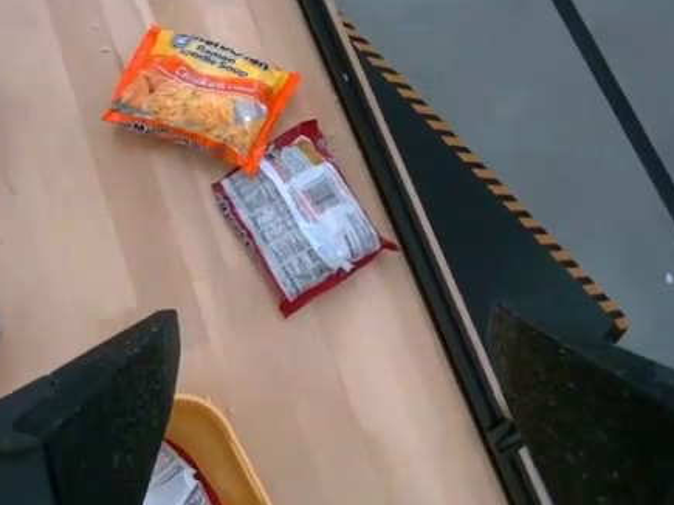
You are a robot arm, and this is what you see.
Is the orange packet at (200, 96) closer to the right or left edge of the photo? Answer: Left
Which half of the picture (right or left) would you mask so that the orange packet at (200, 96) stays visible? Answer: Right
